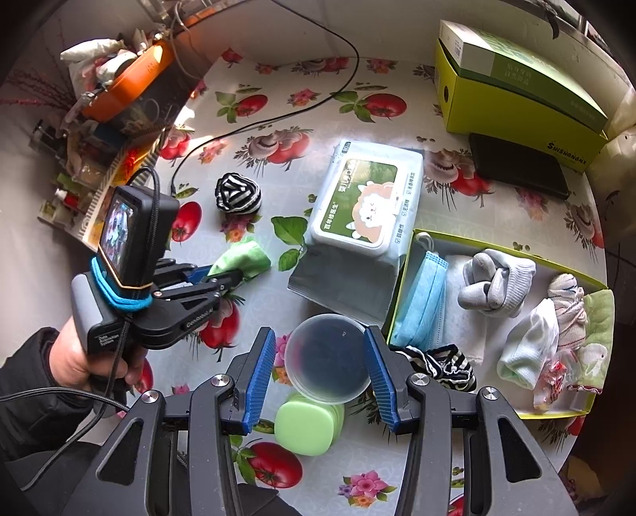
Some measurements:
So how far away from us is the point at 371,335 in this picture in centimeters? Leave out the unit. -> 11.2
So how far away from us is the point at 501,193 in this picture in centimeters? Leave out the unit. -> 22.7
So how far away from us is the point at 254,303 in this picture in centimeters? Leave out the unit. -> 26.5
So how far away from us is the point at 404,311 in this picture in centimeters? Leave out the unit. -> 19.1
